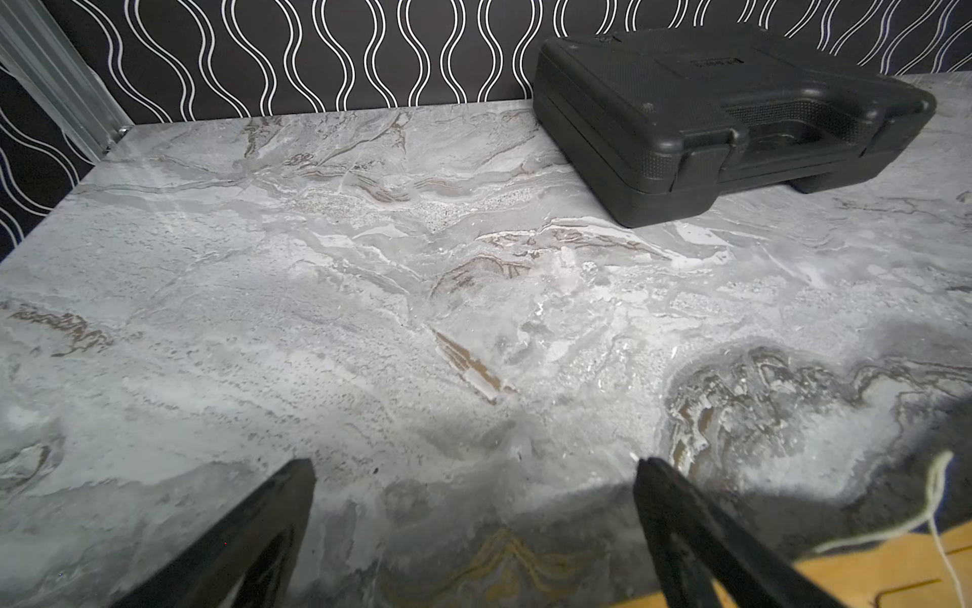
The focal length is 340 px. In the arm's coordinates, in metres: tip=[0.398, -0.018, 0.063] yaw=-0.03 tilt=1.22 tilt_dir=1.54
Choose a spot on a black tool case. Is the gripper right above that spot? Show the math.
Black tool case: pixel (683, 115)
Spot straight below the gripper: (477, 522)
Gap right in the image: about 0.126 m
Gap up in the image: about 0.188 m
Image right, in the arm's axes = (cos(yaw), sin(yaw)) = (cos(-0.03), sin(-0.03)) = (1.000, -0.030)
Image up, in the arm's axes = (-sin(yaw), cos(yaw)) = (0.030, 1.000)
Move = gap right * image right + gap up * image up = 0.126 * (1.000, -0.030) + 0.188 * (0.030, 1.000) = (0.132, 0.184) m
Target = tip + move = (0.398, -0.018) + (0.132, 0.184) = (0.530, 0.166) m
Length of the move = sqrt(0.132^2 + 0.184^2) = 0.226 m
Lined up (within 0.02 m)? 0.226 >= 0.02, so no
